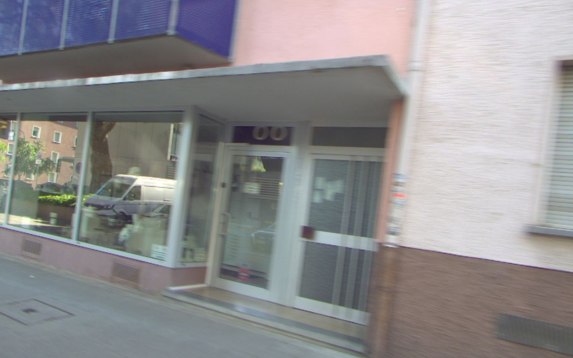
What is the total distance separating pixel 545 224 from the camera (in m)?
4.02

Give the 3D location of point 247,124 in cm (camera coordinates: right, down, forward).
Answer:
(-59, -77, 636)

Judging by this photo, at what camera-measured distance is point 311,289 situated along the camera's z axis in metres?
5.96

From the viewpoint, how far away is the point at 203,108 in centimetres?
588

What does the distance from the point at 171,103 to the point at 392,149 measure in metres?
3.03

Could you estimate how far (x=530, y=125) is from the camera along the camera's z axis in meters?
4.07

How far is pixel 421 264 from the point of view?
4.24m

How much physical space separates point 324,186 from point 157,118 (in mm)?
3045

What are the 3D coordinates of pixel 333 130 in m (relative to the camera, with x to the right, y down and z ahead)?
(0.61, -0.62, 5.78)

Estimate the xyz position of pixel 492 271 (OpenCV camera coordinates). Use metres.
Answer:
(1.86, 0.81, 3.99)

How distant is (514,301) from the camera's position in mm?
3865

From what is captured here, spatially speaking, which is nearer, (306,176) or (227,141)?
(306,176)

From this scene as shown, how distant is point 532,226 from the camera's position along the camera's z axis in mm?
3895

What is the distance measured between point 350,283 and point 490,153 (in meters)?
2.22

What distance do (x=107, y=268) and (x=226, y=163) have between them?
2366mm

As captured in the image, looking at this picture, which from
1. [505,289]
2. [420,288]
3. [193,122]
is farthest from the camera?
[193,122]

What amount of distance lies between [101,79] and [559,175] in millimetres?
5011

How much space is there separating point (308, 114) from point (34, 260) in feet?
17.5

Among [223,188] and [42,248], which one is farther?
[42,248]

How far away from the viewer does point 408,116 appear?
14.5 feet

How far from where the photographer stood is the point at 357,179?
215 inches

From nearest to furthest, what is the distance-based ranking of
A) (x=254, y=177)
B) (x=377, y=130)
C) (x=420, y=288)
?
(x=420, y=288), (x=377, y=130), (x=254, y=177)

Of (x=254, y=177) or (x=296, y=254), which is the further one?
(x=254, y=177)
